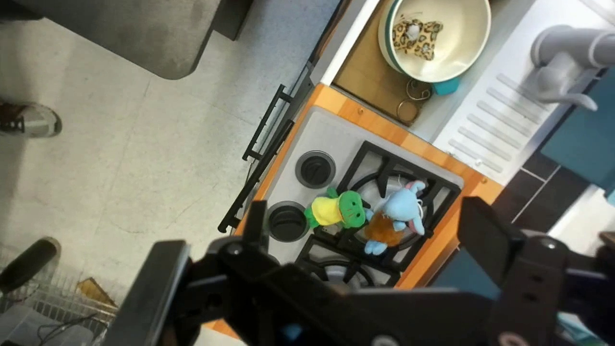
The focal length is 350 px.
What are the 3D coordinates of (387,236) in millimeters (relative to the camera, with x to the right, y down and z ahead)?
(96, 75, 419)

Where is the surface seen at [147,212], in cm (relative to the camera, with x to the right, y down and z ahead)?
(-49.7, 12.3, 110.4)

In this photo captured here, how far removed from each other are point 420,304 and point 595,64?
1.239ft

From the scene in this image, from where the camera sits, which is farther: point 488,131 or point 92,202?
point 92,202

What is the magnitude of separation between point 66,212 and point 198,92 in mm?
568

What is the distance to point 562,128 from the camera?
0.41m

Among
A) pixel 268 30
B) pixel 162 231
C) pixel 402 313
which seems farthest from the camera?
pixel 162 231

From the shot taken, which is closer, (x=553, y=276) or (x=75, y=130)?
(x=553, y=276)

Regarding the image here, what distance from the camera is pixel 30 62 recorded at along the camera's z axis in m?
0.94

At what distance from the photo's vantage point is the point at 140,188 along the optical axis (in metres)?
1.07

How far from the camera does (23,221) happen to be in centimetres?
108.5

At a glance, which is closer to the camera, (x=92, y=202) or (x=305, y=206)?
(x=305, y=206)

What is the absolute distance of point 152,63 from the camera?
0.24 meters

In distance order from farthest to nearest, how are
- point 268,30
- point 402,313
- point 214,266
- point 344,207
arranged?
point 268,30 → point 344,207 → point 214,266 → point 402,313

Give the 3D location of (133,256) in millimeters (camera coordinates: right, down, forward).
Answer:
(-566, 274, 1154)

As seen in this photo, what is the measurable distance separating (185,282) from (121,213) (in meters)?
1.14

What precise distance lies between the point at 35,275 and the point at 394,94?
1205 mm

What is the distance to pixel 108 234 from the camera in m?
1.12

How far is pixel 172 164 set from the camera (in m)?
1.05

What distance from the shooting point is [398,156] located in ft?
1.39

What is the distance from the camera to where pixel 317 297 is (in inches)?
3.32

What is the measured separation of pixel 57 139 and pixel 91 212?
9.30 inches

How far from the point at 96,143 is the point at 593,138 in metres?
1.12
